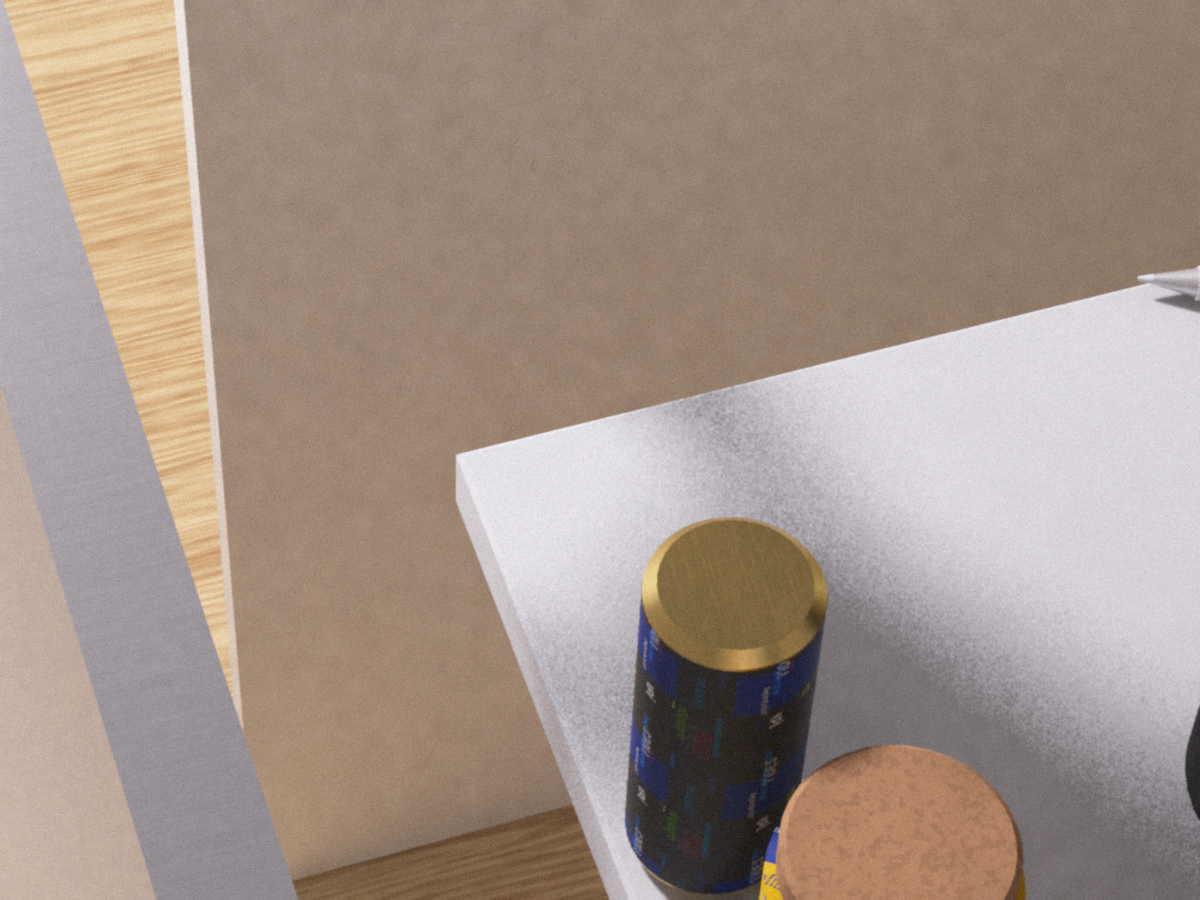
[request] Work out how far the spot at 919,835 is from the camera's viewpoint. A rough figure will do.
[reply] ~102 cm.
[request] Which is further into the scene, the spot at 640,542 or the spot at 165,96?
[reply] The spot at 165,96.
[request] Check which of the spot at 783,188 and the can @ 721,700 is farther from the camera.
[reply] The spot at 783,188.
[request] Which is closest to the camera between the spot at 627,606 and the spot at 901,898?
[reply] The spot at 901,898.
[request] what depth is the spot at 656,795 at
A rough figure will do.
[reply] ~110 cm.
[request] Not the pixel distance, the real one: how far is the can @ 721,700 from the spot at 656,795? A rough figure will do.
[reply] ~7 cm.
